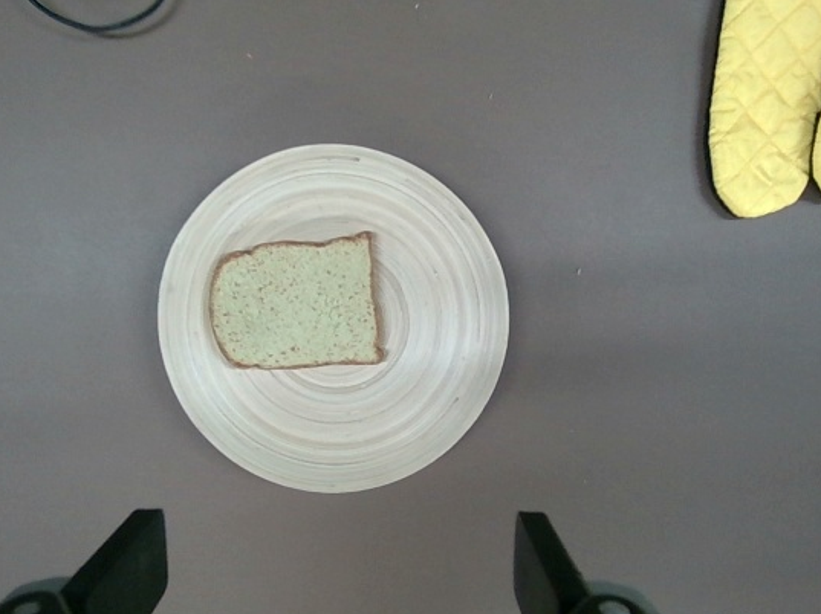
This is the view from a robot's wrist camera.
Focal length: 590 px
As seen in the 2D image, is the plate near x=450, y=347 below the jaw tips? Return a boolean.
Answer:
False
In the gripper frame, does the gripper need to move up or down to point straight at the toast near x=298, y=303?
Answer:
up
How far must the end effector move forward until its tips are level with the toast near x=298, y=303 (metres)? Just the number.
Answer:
0.353
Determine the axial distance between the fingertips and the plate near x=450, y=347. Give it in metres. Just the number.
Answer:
0.370
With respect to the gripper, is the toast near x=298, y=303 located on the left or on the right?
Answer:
left
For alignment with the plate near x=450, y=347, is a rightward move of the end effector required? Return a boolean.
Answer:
True
